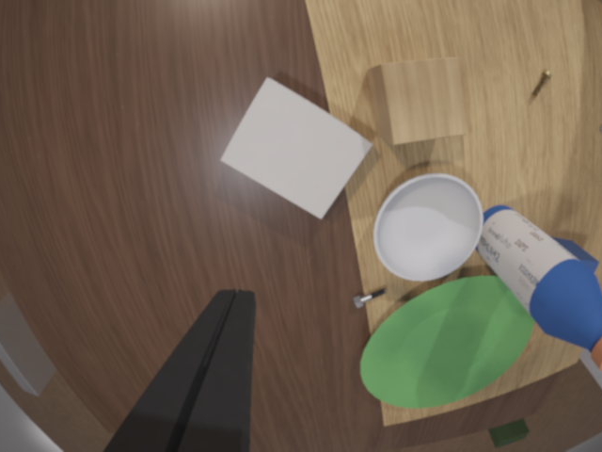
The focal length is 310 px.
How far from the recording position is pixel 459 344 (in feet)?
1.23

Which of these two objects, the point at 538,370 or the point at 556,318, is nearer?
the point at 556,318

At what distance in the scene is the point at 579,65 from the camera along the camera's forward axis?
221 mm

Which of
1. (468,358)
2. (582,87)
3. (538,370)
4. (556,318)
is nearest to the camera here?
(556,318)

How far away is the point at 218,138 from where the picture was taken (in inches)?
11.23

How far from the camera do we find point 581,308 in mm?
154

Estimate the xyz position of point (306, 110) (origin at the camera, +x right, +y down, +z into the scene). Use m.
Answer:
(0.003, -0.093, 0.242)

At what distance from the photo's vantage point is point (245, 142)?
0.837 ft

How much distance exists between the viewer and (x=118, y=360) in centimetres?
43.2

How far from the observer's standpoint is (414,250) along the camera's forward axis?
316mm

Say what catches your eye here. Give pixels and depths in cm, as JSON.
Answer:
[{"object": "box", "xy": [295, 148], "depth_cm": 25.5}, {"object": "plate", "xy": [446, 344], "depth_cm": 37.6}, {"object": "bottle", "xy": [550, 284], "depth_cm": 18.2}, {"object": "bolt", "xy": [367, 298], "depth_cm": 33.9}, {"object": "bowl", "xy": [428, 226], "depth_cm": 30.7}]

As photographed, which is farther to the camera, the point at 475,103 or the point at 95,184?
the point at 95,184

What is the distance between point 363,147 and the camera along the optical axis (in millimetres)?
252

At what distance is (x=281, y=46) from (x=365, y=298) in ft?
0.89

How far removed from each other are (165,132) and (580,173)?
0.48m

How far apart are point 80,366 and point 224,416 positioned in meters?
0.63

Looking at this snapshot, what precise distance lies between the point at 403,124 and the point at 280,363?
1.114 ft

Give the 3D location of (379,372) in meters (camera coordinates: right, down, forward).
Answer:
(0.105, 0.199, 0.387)
